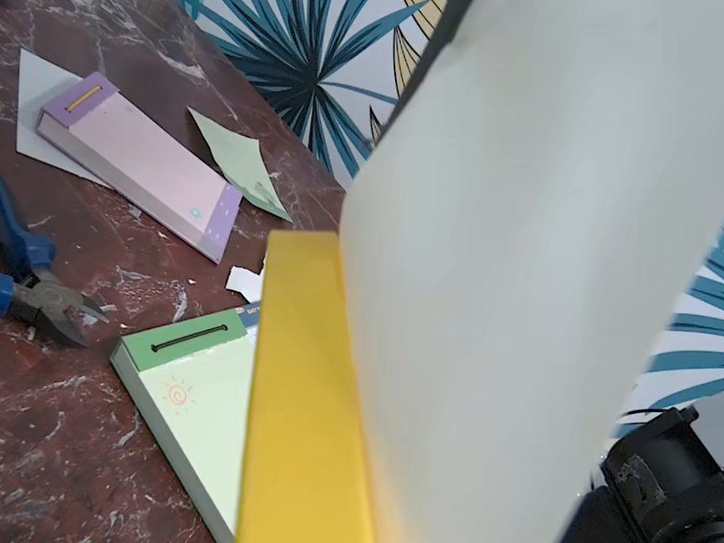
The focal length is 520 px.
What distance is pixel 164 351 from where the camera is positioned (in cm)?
26.3

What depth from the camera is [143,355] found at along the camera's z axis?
252mm

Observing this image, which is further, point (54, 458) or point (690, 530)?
point (690, 530)

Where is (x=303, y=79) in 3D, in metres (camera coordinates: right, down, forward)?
(-0.087, -0.246, 0.753)

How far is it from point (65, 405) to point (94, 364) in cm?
2.9

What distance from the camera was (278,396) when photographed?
0.072m

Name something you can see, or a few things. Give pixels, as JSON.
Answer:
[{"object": "pale green page", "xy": [241, 169]}]

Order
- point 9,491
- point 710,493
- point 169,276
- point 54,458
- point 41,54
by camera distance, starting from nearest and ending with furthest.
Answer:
point 9,491
point 54,458
point 169,276
point 710,493
point 41,54

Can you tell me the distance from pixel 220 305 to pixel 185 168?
12.0 cm

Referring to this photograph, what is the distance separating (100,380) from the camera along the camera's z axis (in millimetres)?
243

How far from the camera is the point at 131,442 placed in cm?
23.4

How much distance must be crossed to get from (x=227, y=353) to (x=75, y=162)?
0.167 meters

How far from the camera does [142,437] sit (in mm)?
240

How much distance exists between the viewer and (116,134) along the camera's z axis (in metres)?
0.368

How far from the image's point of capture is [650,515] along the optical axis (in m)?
0.384

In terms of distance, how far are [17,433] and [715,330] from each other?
0.734 metres

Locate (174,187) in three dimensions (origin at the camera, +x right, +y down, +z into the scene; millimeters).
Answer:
(-140, -58, 379)

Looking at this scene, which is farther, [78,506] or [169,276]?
[169,276]
